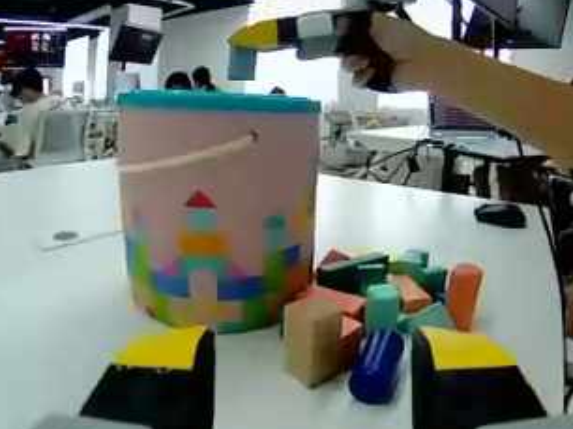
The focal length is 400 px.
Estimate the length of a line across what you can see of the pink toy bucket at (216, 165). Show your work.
Physical size ≈ 16.8 cm
Edges: (123, 208), (314, 214)
Size in pixels = √((314 - 123)² + (214 - 208)²) = 191 px
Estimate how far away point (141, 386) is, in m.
0.07
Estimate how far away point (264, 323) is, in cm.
32.8
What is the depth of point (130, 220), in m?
0.32
